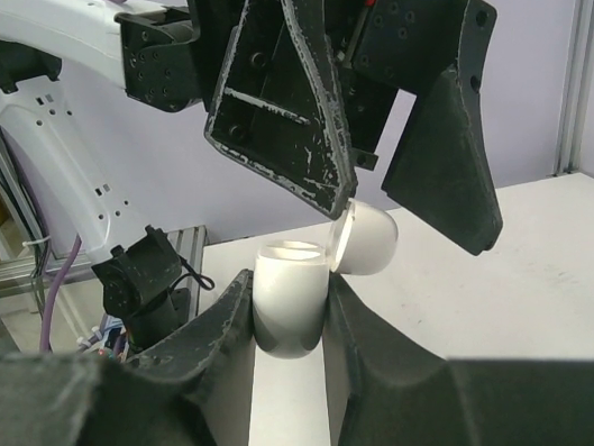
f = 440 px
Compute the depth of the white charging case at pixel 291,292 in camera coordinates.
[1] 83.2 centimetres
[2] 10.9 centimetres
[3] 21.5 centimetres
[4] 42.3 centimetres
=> [2]
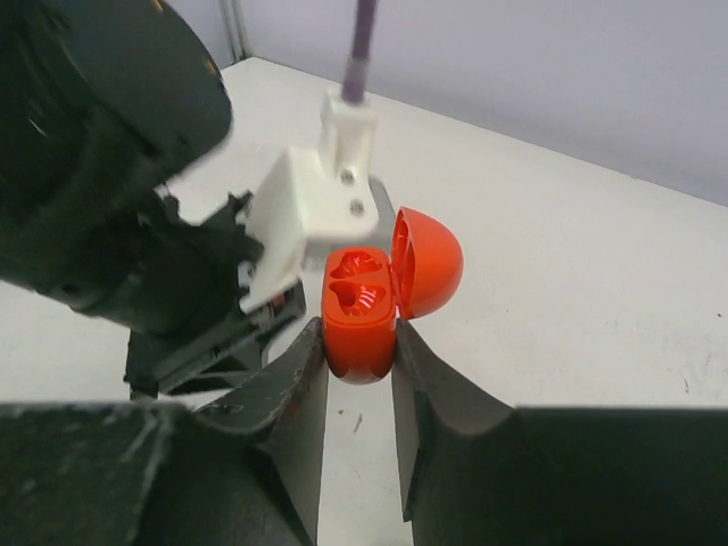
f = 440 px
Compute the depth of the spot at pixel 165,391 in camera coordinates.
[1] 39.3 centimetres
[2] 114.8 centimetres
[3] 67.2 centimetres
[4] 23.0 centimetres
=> [4]
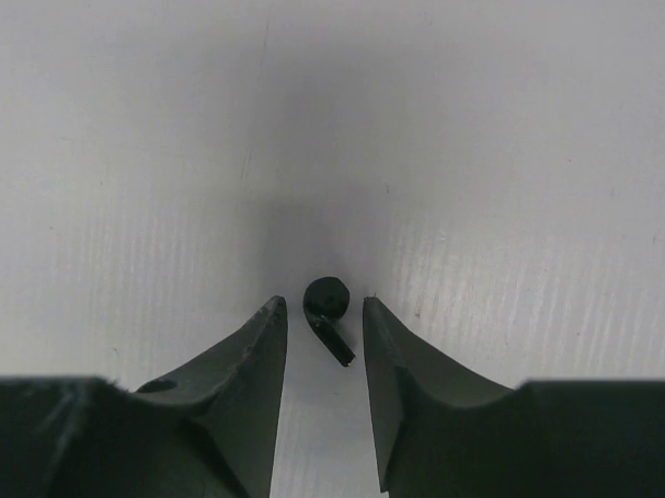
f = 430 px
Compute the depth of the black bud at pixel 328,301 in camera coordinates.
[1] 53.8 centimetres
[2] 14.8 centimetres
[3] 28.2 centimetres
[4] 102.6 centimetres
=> [2]
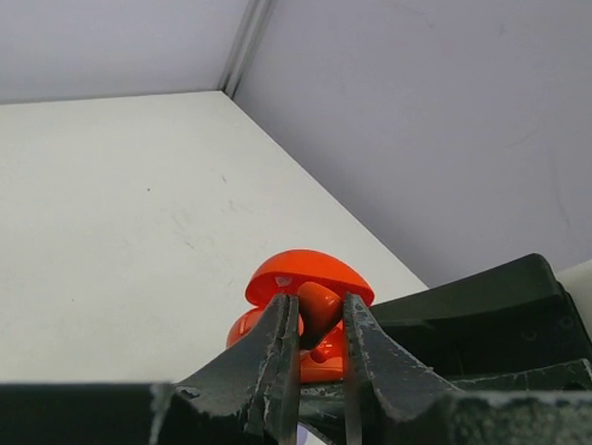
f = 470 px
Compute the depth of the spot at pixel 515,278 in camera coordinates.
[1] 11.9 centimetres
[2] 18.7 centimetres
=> [2]
